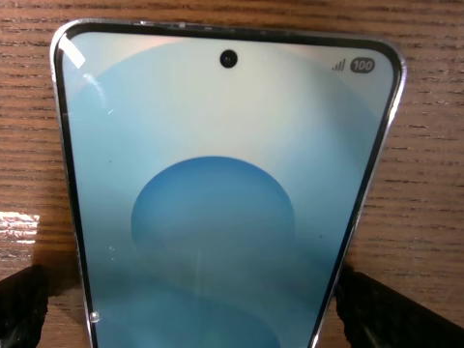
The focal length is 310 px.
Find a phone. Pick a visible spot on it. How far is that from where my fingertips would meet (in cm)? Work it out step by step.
Where the fingertips would meet: at (195, 286), depth ~ 9.5 cm
Phone: at (224, 121), depth ~ 7.2 cm
Forward = object depth - fingertip depth = 7.2 - 9.5 = -2.3 cm
Right of the fingertips ~ 0.7 cm
Down from the fingertips ~ -4.6 cm
Total distance = sqrt(forward**2 + right**2 + down**2) = sqrt((-2.3)**2 + 0.7**2 + (-4.6)**2) = 5.2 cm
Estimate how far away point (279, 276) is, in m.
0.092
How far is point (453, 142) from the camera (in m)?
0.080
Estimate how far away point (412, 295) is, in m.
0.102
